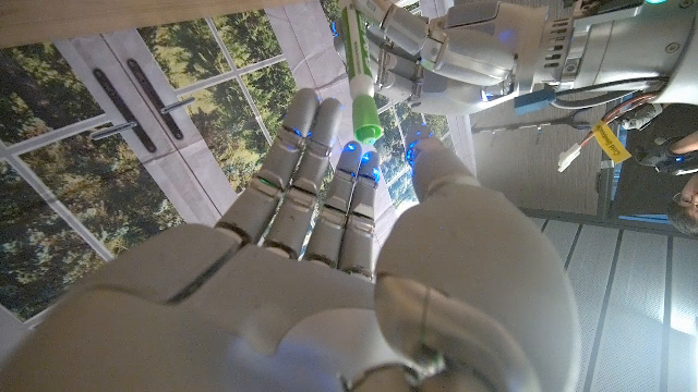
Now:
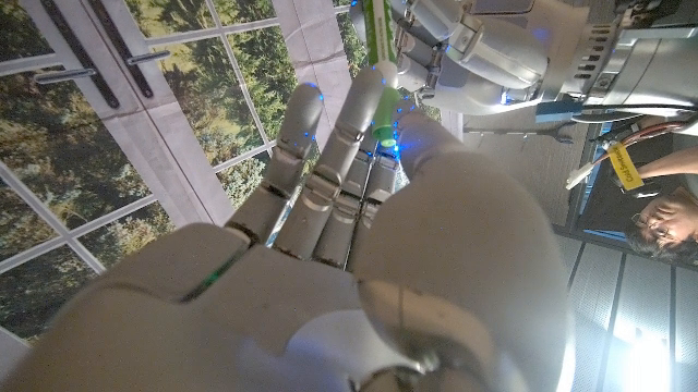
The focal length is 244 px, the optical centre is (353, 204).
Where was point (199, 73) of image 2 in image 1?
[219, 112]
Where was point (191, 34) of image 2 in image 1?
[211, 79]
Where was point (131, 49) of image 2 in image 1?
[163, 100]
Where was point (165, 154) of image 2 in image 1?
[195, 187]
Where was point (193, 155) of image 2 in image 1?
[219, 185]
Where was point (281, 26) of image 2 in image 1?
[288, 60]
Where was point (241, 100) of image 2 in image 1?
[258, 131]
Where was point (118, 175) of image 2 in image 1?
[157, 210]
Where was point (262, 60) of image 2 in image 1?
[273, 93]
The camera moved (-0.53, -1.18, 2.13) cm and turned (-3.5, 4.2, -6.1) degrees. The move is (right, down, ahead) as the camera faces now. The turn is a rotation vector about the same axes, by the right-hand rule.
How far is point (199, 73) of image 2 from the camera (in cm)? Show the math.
Match in image 1: (219, 112)
Lens distortion: small, but non-square pixels can throw off triangulation
Depth by eye ≈ 41.8 cm
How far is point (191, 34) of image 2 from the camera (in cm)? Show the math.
Match in image 1: (211, 79)
Lens distortion: small, but non-square pixels can throw off triangulation
Depth by eye ≈ 40.0 cm
